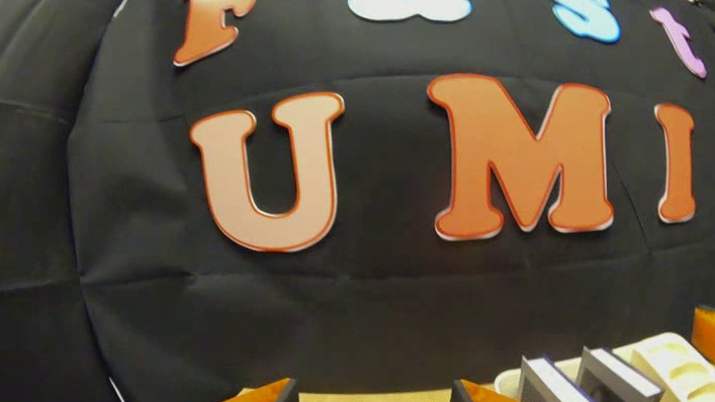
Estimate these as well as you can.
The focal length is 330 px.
> Are the camera and the surface at <549, 101> separated by more than 220 mm?
Yes
> How far from the camera would you say the surface at <571, 334> is? Use a full sentence.
In camera coordinates, the surface at <571, 334> has a depth of 515 mm.
> Ranking the surface at <343, 350> and the surface at <536, 370> by distance from the camera, which comes out farther? Use a full sentence.
Between the surface at <343, 350> and the surface at <536, 370>, the one lying at greater depth is the surface at <343, 350>.
> Estimate the camera's range to the surface at <507, 360>. Use a full sentence.
Relative to the camera, the surface at <507, 360> sits at a depth of 556 mm.
> From the camera, how far is the surface at <138, 66>? Use a full sentence.
From the lens, the surface at <138, 66> is about 597 mm away.
